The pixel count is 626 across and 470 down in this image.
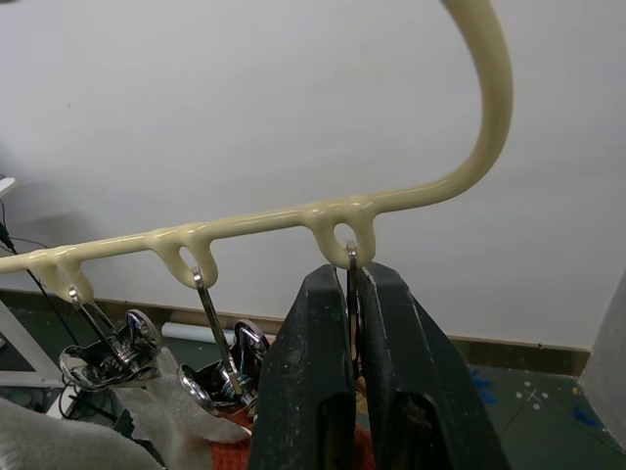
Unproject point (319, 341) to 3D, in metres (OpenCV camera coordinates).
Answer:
(0.001, 0.019, 0.067)

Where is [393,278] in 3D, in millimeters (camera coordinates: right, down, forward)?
(18, 11, 84)

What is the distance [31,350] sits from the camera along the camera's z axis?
98.4 cm

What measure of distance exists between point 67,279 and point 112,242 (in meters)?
0.023

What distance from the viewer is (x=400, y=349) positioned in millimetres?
65

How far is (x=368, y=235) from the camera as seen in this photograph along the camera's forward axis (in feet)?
0.315

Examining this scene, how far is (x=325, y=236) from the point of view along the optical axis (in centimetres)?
9.8

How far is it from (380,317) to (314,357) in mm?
16

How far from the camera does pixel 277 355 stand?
0.067 m

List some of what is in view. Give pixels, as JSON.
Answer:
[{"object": "cream clip hanger", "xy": [342, 211]}]

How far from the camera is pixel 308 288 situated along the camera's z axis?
82 millimetres

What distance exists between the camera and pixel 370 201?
0.095 meters

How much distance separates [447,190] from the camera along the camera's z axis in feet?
0.296
